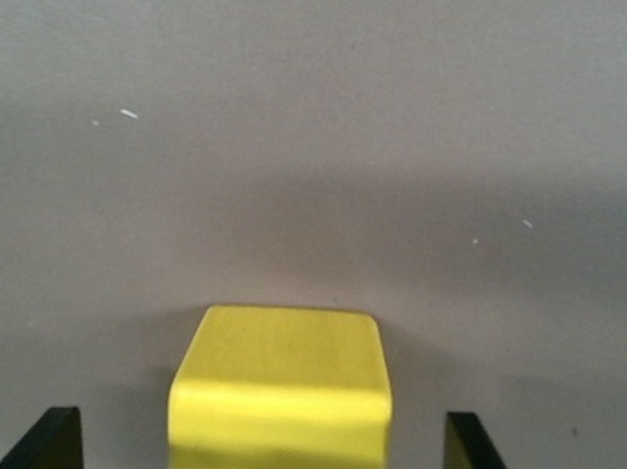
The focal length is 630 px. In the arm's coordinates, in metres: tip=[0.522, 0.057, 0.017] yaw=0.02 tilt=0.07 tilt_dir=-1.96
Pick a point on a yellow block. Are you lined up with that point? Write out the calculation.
Yellow block: at (279, 416)
Where the gripper would land: (269, 427)
Offset right in the image ≈ 0.004 m
Offset up in the image ≈ 0.016 m
Image right, in the arm's axes = (cos(yaw), sin(yaw)) = (cos(0.02), sin(0.02)) = (1.000, 0.020)
Image up, in the arm's axes = (-sin(yaw), cos(yaw)) = (-0.020, 1.000)
Move = offset right · image right + offset up · image up = 0.004 · (1.000, 0.020) + 0.016 · (-0.020, 1.000) = (0.004, 0.016) m
Target = tip + move = (0.522, 0.057) + (0.004, 0.016) = (0.526, 0.073) m
Length of the move = √(0.004² + 0.016²) = 0.016 m
Lined up (within 0.02 m)? 0.016 < 0.02, so yes
